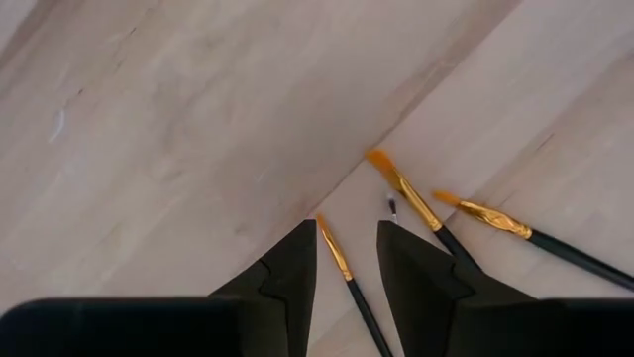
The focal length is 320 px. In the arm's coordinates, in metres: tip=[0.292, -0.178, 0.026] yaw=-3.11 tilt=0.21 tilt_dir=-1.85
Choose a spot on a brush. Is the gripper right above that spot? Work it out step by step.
Brush: pixel (349, 275)
Going straight down, the gripper lands at: (338, 214)
Gap right in the image ≈ 0.005 m
Gap up in the image ≈ -0.028 m
Image right, in the arm's axes = (cos(yaw), sin(yaw)) = (cos(-3.11), sin(-3.11)) = (-1.000, -0.032)
Image up, in the arm's axes = (-sin(yaw), cos(yaw)) = (0.032, -1.000)
Move = gap right · image right + gap up · image up = 0.005 · (-1.000, -0.032) + (-0.028) · (0.032, -1.000) = (-0.006, 0.028) m
Goal = tip + move = (0.292, -0.178) + (-0.006, 0.028) = (0.286, -0.150) m
Length of the move = √((-0.006)² + 0.028²) = 0.029 m
Lined up (within 0.02 m)? 0.029 ≥ 0.02, so no
